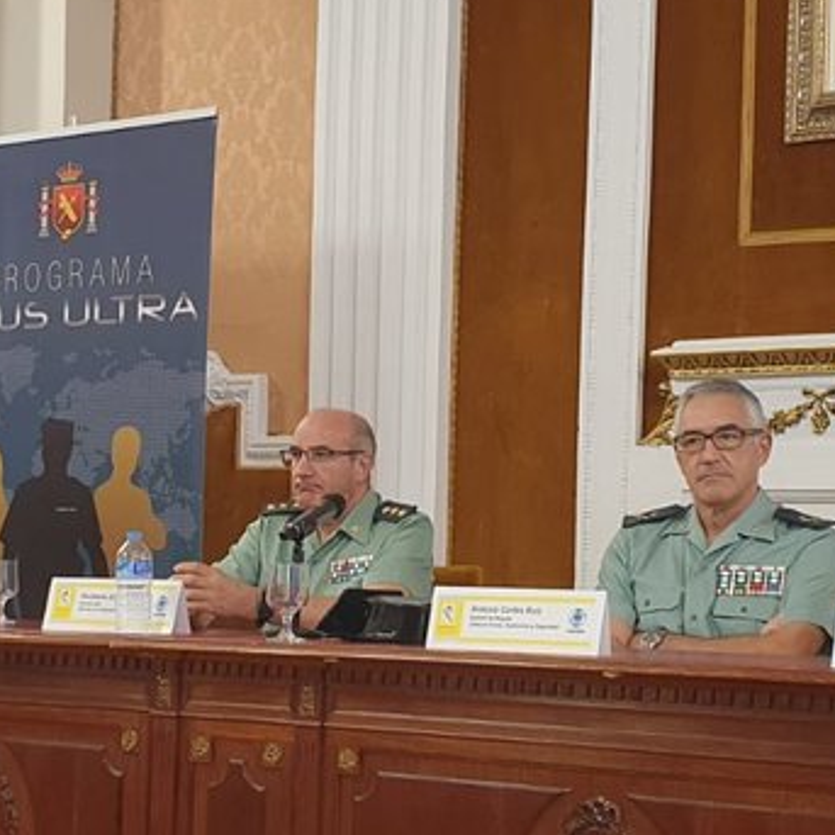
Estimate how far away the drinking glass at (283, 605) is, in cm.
297.9
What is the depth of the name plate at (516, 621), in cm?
265.6
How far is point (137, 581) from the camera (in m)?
3.082
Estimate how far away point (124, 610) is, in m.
3.135
